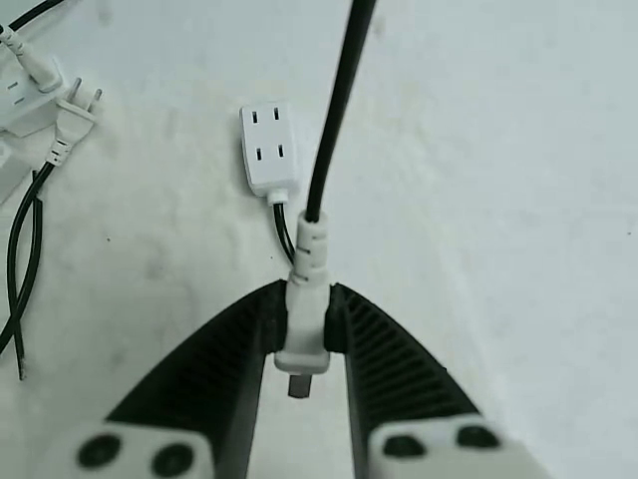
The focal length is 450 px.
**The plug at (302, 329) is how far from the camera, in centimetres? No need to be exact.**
About 13 cm

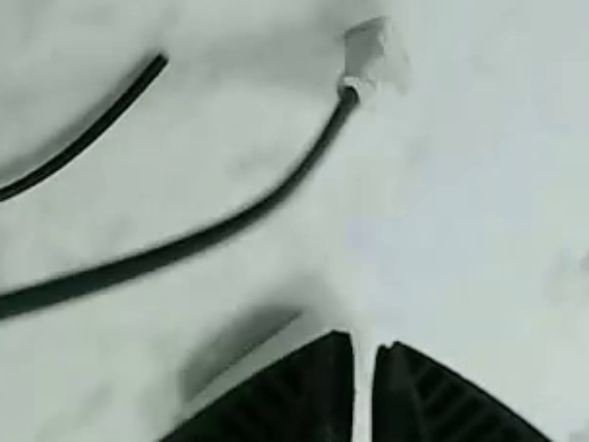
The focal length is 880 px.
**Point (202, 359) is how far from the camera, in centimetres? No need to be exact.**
About 25 cm

